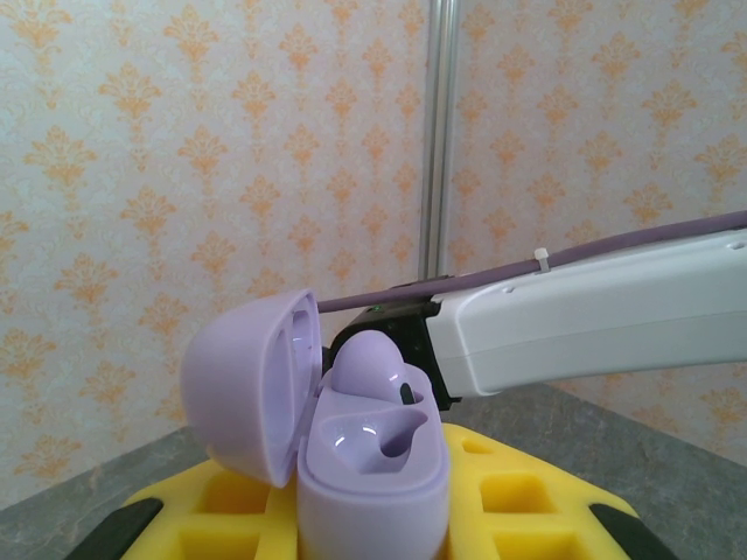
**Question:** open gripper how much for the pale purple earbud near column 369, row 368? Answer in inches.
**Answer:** 0.5 inches

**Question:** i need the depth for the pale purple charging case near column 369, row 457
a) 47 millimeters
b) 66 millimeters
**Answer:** b

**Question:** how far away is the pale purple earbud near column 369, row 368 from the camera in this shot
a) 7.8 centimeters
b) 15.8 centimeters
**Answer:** a

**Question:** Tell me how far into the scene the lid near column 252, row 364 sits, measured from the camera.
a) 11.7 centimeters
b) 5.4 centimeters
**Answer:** b

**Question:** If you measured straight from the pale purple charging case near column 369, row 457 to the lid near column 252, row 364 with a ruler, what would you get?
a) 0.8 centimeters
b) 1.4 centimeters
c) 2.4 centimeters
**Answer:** c

